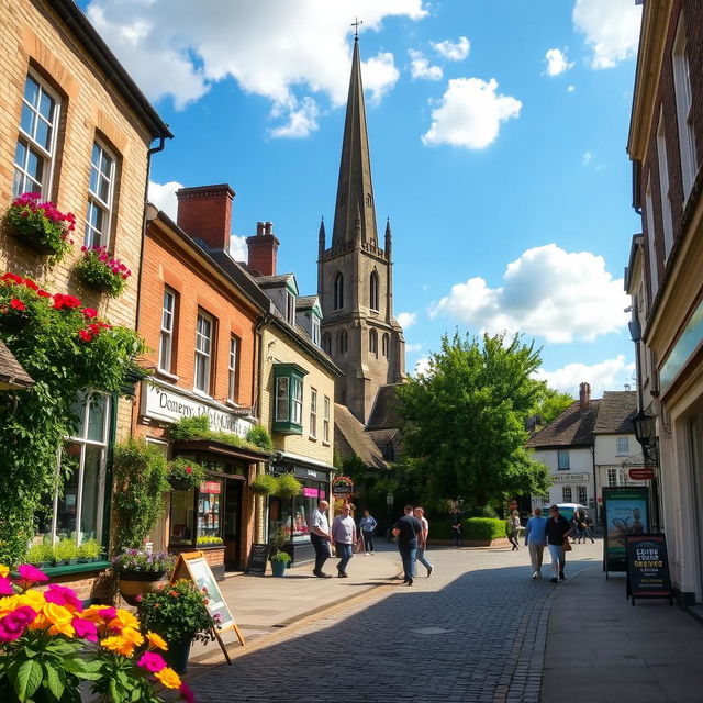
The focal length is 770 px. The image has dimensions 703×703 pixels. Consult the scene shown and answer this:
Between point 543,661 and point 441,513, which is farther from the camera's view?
point 441,513

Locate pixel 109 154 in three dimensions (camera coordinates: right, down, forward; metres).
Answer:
(-3.72, -3.03, 11.78)

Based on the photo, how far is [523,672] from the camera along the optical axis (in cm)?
781

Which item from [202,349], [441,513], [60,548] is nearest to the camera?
[60,548]

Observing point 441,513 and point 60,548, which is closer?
point 60,548

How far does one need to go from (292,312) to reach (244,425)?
688cm

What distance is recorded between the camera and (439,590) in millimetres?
16328

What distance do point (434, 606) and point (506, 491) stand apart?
1059 inches

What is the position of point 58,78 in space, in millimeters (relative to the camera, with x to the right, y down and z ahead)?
(-3802, -3546, 9969)

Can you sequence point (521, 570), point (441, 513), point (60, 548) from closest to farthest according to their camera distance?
1. point (60, 548)
2. point (521, 570)
3. point (441, 513)

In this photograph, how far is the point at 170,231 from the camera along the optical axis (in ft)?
47.4

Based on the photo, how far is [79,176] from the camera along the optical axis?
34.5ft

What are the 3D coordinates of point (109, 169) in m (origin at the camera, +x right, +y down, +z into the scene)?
(-3.73, -2.80, 11.82)

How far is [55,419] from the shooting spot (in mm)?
8578

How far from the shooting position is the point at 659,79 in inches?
475

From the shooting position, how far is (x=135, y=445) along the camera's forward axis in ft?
39.7

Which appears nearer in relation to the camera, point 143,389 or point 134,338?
point 134,338

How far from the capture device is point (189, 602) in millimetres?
7699

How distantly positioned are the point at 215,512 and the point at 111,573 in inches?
237

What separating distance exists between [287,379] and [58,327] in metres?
13.2

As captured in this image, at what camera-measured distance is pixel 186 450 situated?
50.8 feet

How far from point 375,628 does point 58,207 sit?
23.6 ft

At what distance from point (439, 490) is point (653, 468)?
21.8 m
